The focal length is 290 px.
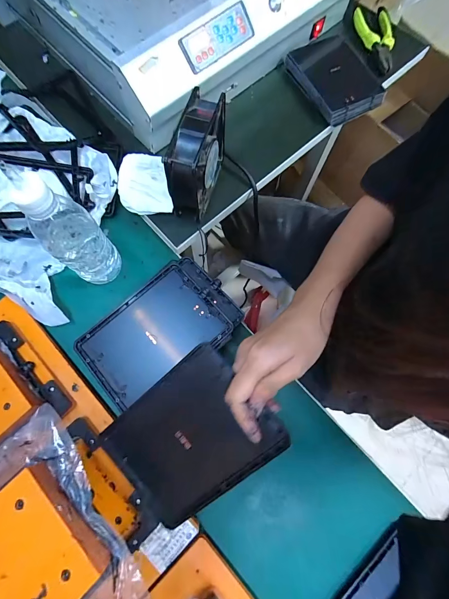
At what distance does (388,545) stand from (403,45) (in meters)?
0.80

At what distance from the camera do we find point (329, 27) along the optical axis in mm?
518

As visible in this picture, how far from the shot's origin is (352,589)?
12.72 inches

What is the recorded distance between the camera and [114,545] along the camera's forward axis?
0.788 feet

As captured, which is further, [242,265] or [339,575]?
[242,265]

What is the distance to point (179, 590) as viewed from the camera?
0.30 meters

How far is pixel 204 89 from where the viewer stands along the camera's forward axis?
0.41 meters

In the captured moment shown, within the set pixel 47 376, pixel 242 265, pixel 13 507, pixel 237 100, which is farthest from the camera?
pixel 242 265

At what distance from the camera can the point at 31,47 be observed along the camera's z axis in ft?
1.76

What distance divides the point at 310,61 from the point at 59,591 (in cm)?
76.9

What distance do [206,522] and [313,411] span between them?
18.1 cm

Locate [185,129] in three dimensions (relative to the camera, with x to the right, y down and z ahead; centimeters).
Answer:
(-4.6, -19.4, 32.1)

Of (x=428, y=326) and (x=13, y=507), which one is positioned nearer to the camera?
(x=13, y=507)

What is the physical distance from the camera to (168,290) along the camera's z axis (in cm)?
35.8

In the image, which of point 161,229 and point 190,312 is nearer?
point 190,312

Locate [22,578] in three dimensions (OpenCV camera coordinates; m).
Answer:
(-0.154, 0.211, 0.213)

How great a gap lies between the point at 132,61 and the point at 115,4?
11.8 centimetres

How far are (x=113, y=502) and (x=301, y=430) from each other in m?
0.24

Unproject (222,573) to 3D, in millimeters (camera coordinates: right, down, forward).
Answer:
(-3, 290, 308)

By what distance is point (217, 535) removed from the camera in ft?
1.07

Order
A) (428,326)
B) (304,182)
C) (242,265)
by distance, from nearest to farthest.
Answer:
(428,326)
(242,265)
(304,182)

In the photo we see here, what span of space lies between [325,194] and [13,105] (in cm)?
95.1

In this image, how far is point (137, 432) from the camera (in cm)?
31.1
